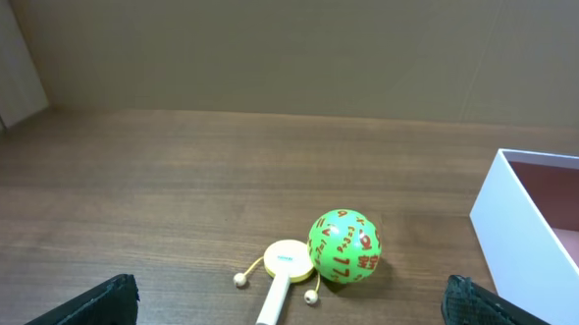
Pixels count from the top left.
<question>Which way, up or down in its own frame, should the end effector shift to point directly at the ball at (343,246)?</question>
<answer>Down.</answer>
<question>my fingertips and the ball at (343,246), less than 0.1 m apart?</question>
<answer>No.</answer>
